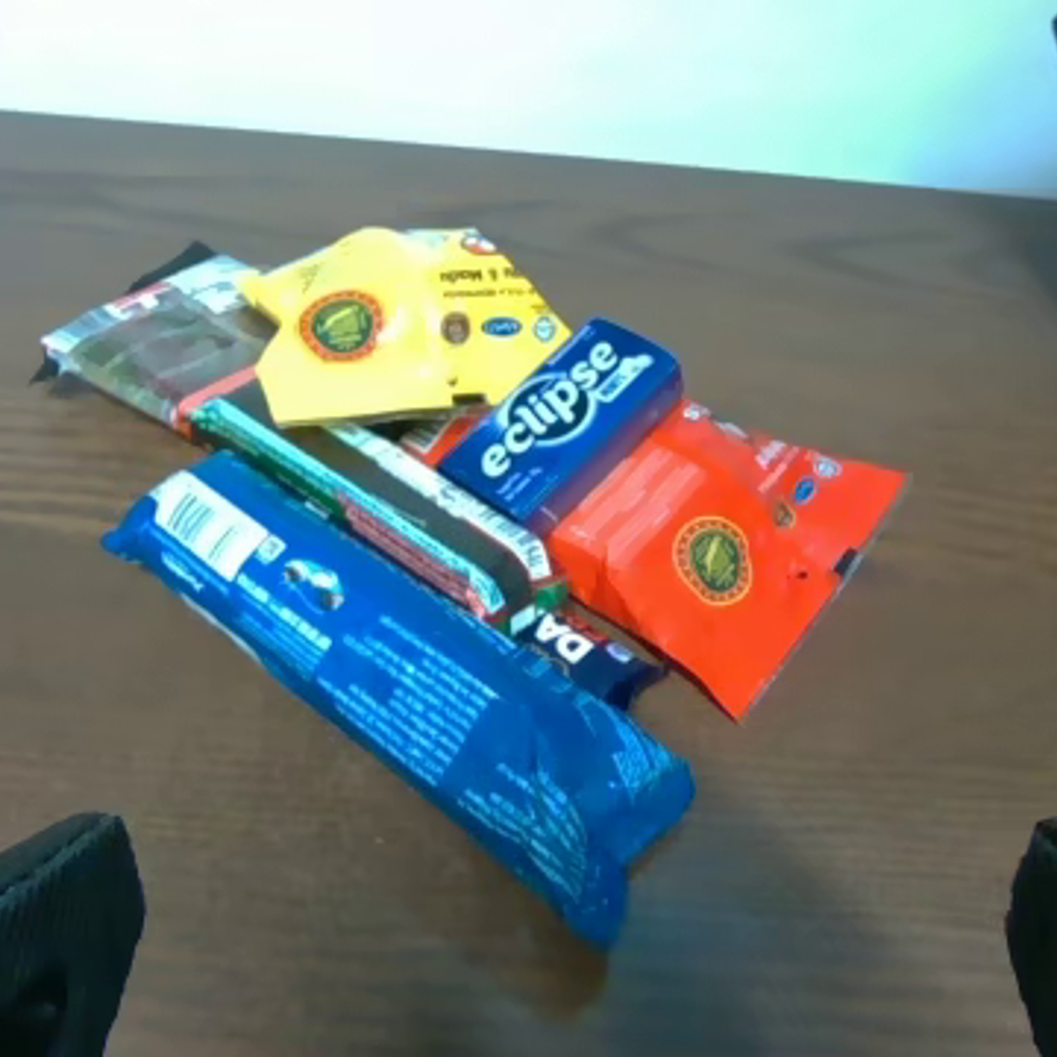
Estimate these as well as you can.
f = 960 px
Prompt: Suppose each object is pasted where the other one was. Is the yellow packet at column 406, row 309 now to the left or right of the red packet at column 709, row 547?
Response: Right.

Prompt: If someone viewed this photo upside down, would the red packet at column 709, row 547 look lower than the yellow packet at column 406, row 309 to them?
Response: No.

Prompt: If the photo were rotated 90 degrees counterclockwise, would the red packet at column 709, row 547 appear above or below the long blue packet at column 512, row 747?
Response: Above.

